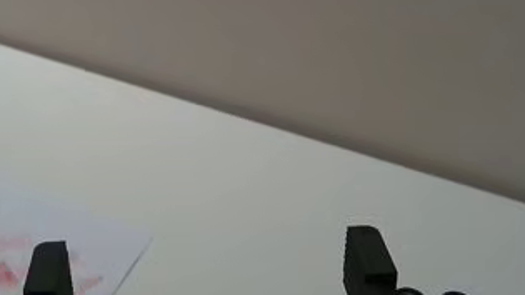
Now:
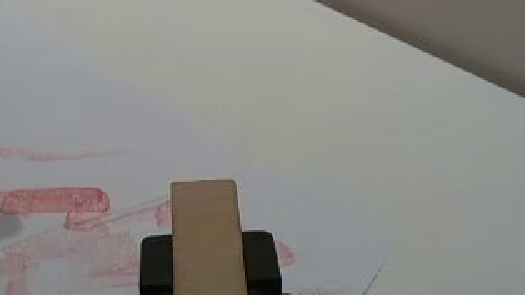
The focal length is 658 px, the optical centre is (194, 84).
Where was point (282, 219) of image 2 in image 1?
[68, 235]
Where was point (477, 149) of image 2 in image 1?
[215, 161]
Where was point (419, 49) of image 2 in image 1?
[180, 97]
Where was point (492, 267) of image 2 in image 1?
[221, 240]
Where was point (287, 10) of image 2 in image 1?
[75, 84]
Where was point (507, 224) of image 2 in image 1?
[234, 209]
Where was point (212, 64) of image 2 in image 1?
[15, 134]
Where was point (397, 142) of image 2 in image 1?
[156, 167]
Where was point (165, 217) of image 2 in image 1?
out of view
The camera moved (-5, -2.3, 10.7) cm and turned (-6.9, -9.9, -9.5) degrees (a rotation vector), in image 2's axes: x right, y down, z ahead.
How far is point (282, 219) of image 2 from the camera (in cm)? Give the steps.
In image 1: (68, 235)
Lens distortion: small
Without the rotation = (68, 235) rotated by (6.9, 9.9, 9.5) degrees = (168, 139)
Parallax in x = 168 - 282 = -114 px
Pixels from centre = 168 - 194 = -26 px
Depth = (focal length * move right - pixels from centre * move ahead) / parallax = (658 * (-5) - (-26) * 10.7) / (-114) = (-3290 - (-278.2)) / (-114) = -3011.8 / (-114) = 26.4 cm
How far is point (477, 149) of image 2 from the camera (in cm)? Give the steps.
In image 1: (215, 161)
Lens distortion: small
Without the rotation = (215, 161) rotated by (6.9, 9.9, 9.5) degrees = (323, 94)
Parallax in x = 323 - 477 = -154 px
Pixels from centre = 323 - 194 = 129 px
Depth = (focal length * move right - pixels from centre * move ahead) / parallax = (658 * (-5) - 129 * 10.7) / (-154) = (-3290 - 1380.3) / (-154) = -4670.3 / (-154) = 30.3 cm
